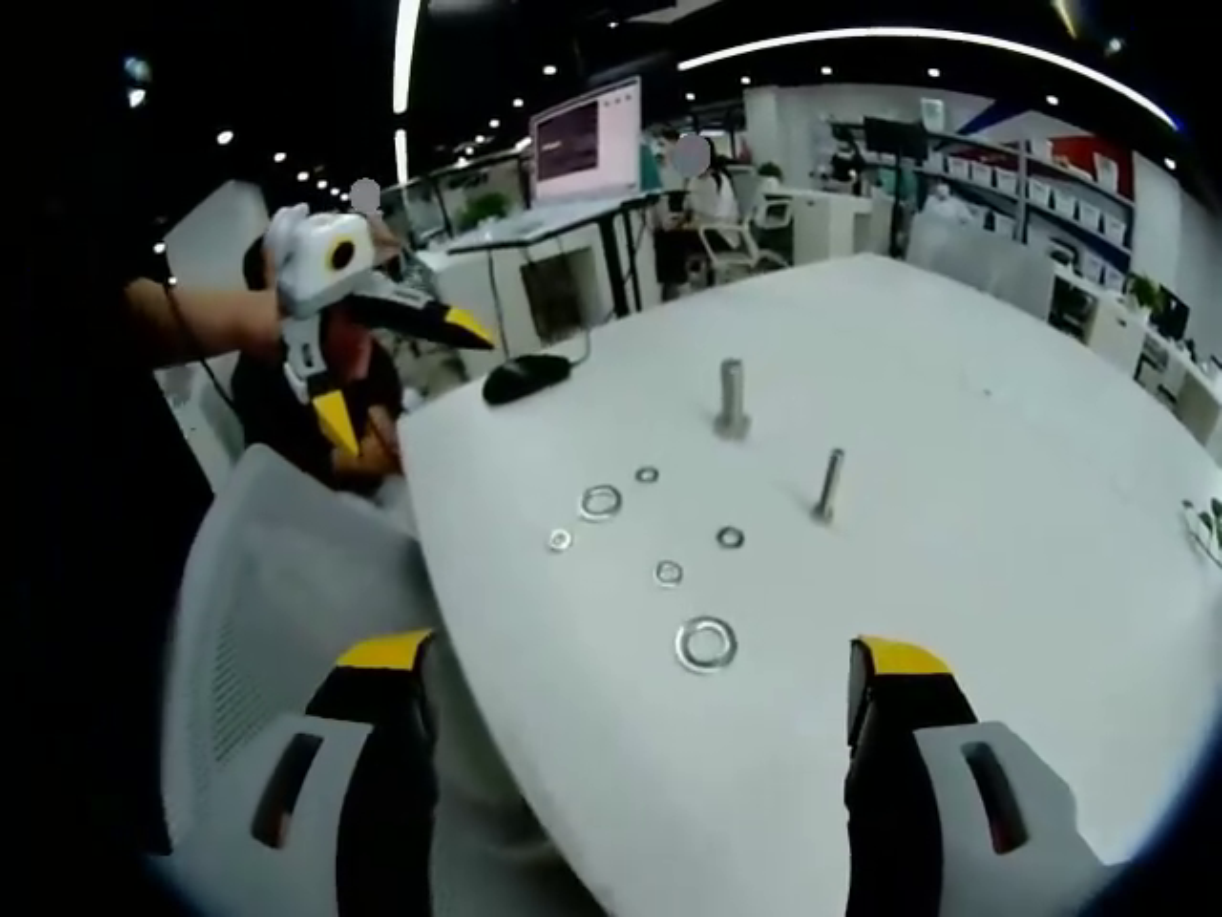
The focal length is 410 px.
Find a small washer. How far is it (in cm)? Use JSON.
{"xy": [707, 644], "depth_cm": 21.3}
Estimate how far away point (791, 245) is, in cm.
272.2
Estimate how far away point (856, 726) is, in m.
0.07
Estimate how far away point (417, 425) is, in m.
0.46
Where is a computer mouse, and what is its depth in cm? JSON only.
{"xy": [527, 373], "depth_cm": 45.4}
